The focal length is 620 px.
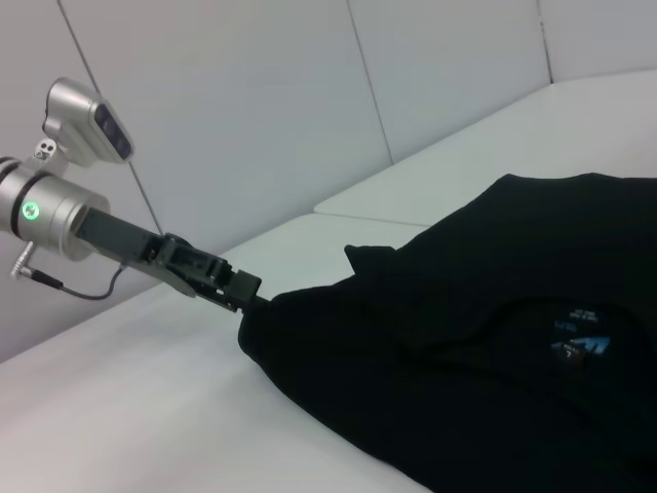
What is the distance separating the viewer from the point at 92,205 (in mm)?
542

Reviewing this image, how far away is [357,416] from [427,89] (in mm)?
749

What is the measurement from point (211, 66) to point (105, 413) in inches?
19.46

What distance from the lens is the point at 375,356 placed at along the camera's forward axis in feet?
1.525

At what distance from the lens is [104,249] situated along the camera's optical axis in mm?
529

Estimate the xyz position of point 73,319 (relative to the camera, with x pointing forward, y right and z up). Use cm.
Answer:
(79.6, -33.1, -9.2)

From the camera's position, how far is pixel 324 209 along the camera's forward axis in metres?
0.907

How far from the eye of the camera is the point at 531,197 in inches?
26.49

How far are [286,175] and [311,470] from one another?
60.6 cm

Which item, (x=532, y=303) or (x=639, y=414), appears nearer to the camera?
(x=639, y=414)

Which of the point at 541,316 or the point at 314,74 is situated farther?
the point at 314,74

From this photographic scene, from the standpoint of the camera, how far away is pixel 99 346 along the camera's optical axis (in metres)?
0.687

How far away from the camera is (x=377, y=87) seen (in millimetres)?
986

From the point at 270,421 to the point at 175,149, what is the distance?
49.9 centimetres

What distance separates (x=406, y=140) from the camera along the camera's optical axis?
103.2 cm

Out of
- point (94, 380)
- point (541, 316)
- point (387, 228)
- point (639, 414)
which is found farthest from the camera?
point (387, 228)

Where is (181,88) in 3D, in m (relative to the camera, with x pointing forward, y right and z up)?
(0.826, -0.202, 0.210)

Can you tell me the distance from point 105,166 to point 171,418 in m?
0.414

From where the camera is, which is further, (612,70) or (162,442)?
(612,70)

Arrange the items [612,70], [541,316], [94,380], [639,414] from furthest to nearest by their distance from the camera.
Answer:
[612,70] > [94,380] > [541,316] > [639,414]

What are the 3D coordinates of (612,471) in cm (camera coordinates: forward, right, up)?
(29.8, 13.2, -10.6)

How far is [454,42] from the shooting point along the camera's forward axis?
105.1 cm

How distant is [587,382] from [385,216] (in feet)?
1.446
